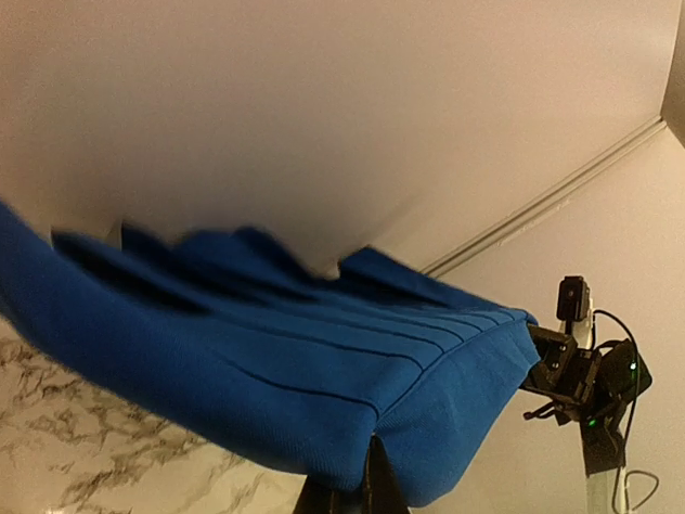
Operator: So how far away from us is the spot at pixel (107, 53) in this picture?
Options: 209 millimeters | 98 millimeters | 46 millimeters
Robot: 209 millimeters
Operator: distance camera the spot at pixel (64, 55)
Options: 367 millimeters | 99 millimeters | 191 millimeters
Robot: 191 millimeters
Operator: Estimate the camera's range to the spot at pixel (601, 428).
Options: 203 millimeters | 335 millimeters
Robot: 335 millimeters
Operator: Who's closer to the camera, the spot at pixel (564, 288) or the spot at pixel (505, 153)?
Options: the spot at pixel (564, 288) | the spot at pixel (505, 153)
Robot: the spot at pixel (564, 288)
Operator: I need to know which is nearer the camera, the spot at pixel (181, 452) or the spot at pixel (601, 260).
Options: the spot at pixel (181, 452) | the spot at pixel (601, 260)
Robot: the spot at pixel (181, 452)
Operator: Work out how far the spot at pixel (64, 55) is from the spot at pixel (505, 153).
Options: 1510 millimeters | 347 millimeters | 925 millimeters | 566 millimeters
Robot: 566 millimeters
